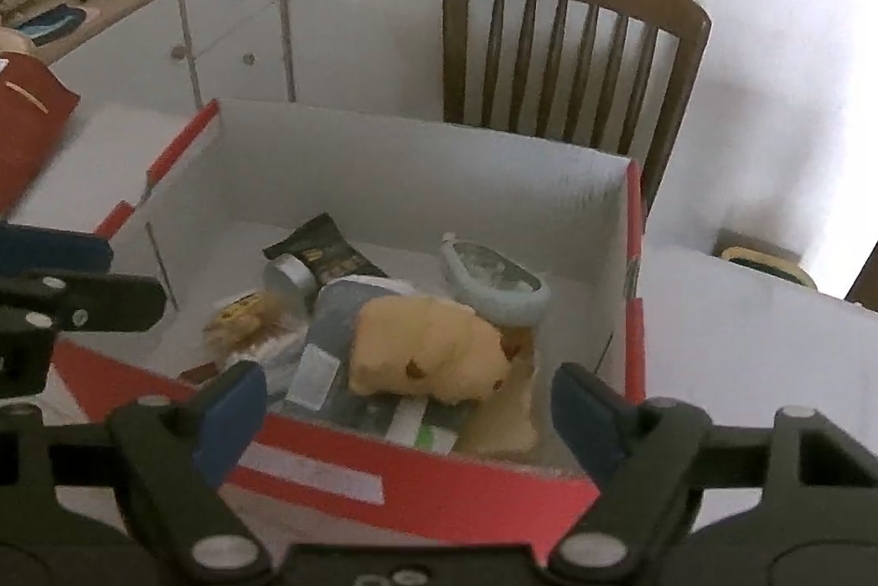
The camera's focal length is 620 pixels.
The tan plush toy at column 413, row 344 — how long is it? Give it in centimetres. Somewhere around 6.6 centimetres.
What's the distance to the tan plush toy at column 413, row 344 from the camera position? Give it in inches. Around 10.2 inches.
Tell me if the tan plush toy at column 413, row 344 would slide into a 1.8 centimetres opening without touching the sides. no
